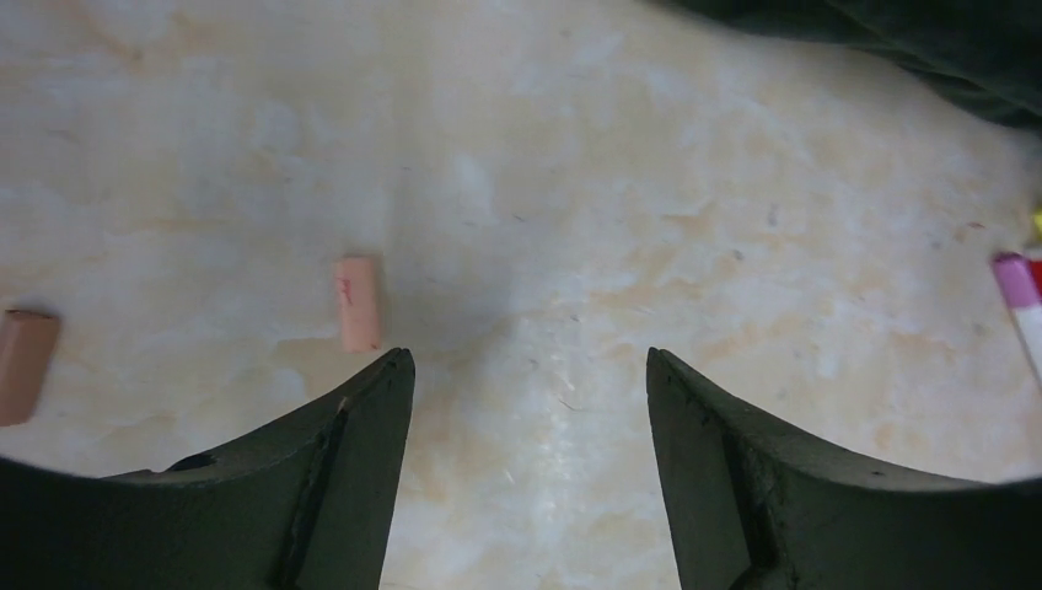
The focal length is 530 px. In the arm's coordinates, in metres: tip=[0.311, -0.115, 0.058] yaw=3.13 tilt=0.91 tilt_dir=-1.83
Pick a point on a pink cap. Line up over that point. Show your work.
Pink cap: pixel (1010, 267)
Spot straight below the gripper: (490, 347)
Gap right in the picture ≈ 0.282 m
Gap up in the picture ≈ 0.035 m
Picture right, in the arm's axes = (cos(yaw), sin(yaw)) = (cos(3.13), sin(3.13)) = (-1.000, 0.012)
Picture up, in the arm's axes = (-sin(yaw), cos(yaw)) = (-0.012, -1.000)
Move = gap right * picture right + gap up * picture up = 0.282 * (-1.000, 0.012) + 0.035 * (-0.012, -1.000) = (-0.282, -0.032) m
New position = tip + move = (0.311, -0.115) + (-0.282, -0.032) = (0.029, -0.147) m
Length of the move = sqrt((-0.282)^2 + (-0.032)^2) = 0.284 m
Lined up already (within 0.02 m)? 0.284 >= 0.02, so no
